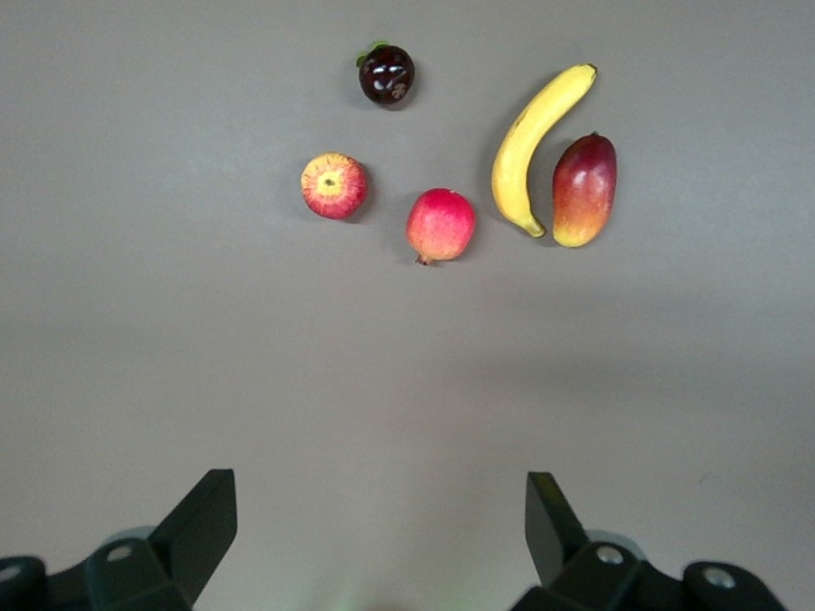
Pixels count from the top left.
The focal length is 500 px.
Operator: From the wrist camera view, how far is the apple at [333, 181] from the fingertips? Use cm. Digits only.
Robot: 42.2
